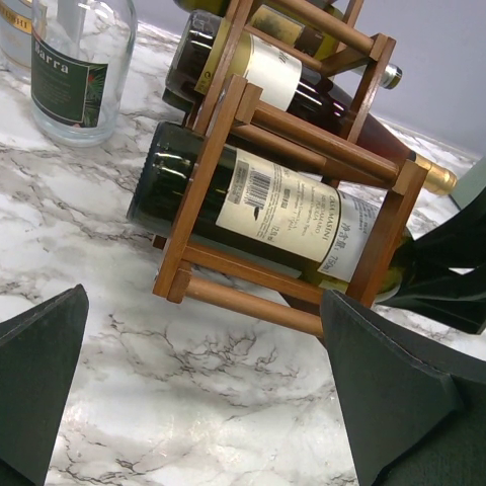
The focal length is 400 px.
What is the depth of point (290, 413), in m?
0.383
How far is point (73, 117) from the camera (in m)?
0.403
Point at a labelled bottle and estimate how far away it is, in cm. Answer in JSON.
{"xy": [272, 19], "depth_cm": 43.2}
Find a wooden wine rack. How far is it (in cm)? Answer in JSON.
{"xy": [232, 108], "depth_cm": 20.5}
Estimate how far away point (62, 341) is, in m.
0.126
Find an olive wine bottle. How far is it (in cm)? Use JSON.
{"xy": [263, 210], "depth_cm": 25.0}
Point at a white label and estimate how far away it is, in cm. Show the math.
Location: (272, 70)
Edges: (248, 63), (296, 87)
Apparent size = sqrt((296 - 248)^2 + (87 - 63)^2) = 54 px
Real size: about 4.6 cm
Depth = focal length * real size / apparent size = 400 * 4.6 / 54 = 34.1 cm
